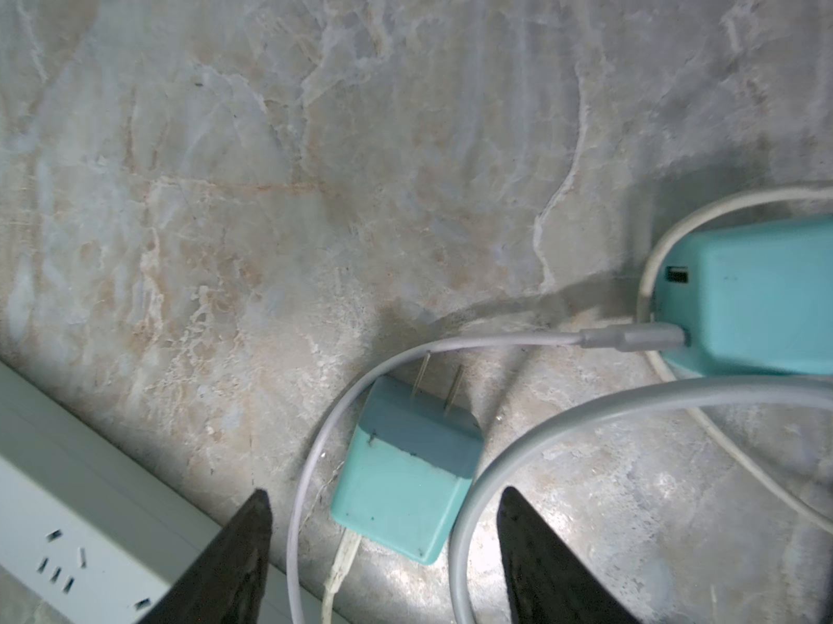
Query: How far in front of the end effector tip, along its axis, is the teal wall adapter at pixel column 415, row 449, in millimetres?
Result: 24 millimetres
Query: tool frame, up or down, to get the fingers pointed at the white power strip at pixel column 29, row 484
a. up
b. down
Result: b
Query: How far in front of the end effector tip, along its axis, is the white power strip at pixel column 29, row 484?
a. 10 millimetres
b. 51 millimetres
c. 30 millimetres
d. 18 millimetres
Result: c
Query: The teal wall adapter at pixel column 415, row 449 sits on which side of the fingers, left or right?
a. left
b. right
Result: b
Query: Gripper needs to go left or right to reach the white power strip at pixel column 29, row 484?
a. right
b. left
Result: b
